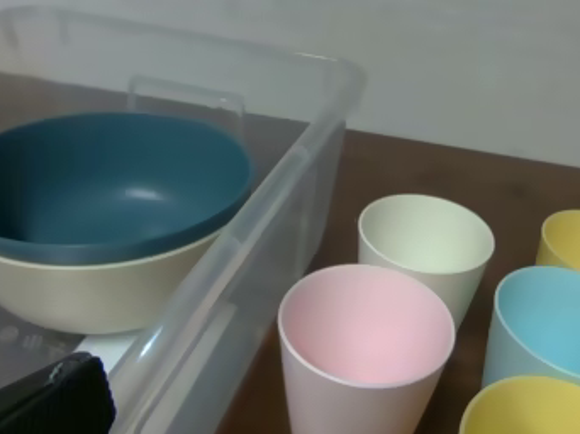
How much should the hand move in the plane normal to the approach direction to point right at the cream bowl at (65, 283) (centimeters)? 14.5 centimeters to the left, 7.3 centimeters down
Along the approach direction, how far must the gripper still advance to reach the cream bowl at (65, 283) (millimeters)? 150 millimeters
